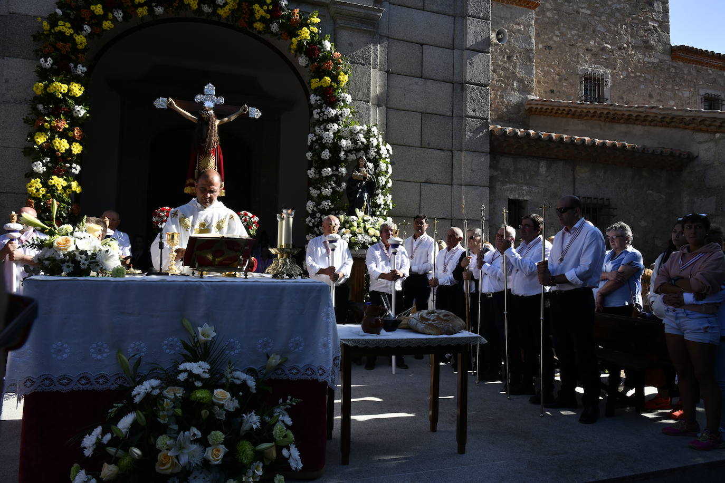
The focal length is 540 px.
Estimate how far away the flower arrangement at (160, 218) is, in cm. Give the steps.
Opposite edges: (168, 206), (157, 229)
Actual span ≈ 24.8 cm
Span in the image = √((168 - 157)² + (229 - 206)²) = 25 px
Depth = focal length × actual span / span in the image = 540 × 24.8 / 25 = 535.7 cm
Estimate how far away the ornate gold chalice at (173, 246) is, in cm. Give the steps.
Opposite edges: (172, 232), (172, 274)
Actual span ≈ 33.0 cm
Span in the image = 274 - 232 = 42 px
Depth = focal length × actual span / span in the image = 540 × 33.0 / 42 = 424.3 cm
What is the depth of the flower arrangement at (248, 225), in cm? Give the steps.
Opposite edges: (240, 211), (254, 237)
Actual span ≈ 32.3 cm
Span in the image = √((254 - 240)² + (237 - 211)²) = 30 px
Depth = focal length × actual span / span in the image = 540 × 32.3 / 30 = 581.4 cm
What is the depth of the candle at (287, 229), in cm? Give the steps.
Opposite edges: (286, 209), (284, 248)
Actual span ≈ 29.3 cm
Span in the image = √((286 - 284)² + (248 - 209)²) = 39 px
Depth = focal length × actual span / span in the image = 540 × 29.3 / 39 = 405.7 cm
